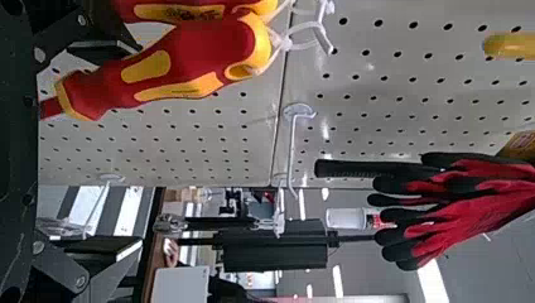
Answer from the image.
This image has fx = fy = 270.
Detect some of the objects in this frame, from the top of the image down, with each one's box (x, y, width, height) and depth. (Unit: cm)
- white pegboard: [283, 0, 252, 188]; 27.2 cm
- white pegboard: [38, 23, 246, 163]; 35.7 cm
- metal pegboard hook: [283, 104, 34, 95]; 31.2 cm
- metal pegboard hook: [82, 173, 43, 66]; 45.0 cm

